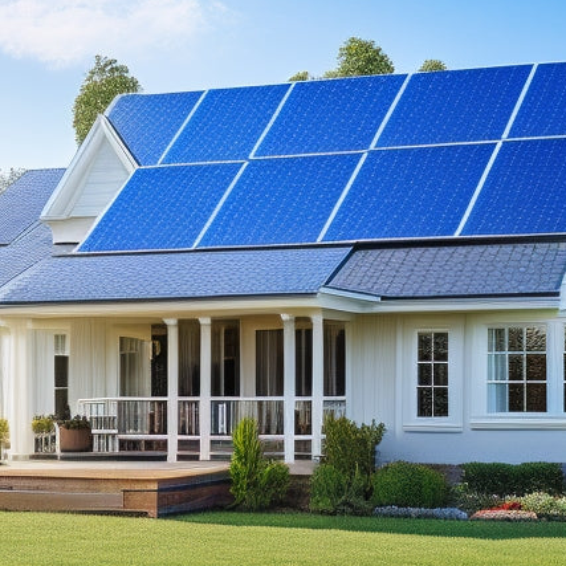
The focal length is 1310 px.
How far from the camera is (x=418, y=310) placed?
20.1 meters

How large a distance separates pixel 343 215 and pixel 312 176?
150 centimetres

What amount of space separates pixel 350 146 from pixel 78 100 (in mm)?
17218

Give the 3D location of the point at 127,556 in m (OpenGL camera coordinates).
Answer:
(-1.59, -2.79, -13.62)

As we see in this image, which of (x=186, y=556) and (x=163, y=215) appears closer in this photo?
(x=186, y=556)

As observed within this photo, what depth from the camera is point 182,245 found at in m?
22.7

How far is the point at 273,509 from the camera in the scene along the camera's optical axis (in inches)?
744

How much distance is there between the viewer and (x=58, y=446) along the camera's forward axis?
22.1 metres

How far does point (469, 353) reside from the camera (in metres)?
20.8

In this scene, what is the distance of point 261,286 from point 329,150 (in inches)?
211

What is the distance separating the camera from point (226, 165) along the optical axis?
974 inches

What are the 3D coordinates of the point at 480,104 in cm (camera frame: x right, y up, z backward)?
(364, 329, -2412)

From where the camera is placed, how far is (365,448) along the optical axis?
1908cm

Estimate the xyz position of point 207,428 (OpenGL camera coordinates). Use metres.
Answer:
(-1.17, -2.26, -20.56)

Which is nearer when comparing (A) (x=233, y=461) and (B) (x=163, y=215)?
(A) (x=233, y=461)

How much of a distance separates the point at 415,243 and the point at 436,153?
2.29 meters

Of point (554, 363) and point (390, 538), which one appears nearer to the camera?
point (390, 538)

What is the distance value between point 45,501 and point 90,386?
5.37 meters

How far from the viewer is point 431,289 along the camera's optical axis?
65.9 ft

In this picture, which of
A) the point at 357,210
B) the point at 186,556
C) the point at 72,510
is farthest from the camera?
the point at 357,210

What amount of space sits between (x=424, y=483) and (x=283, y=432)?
143 inches

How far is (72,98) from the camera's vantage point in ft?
134

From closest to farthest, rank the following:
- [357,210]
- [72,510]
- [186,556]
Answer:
[186,556], [72,510], [357,210]
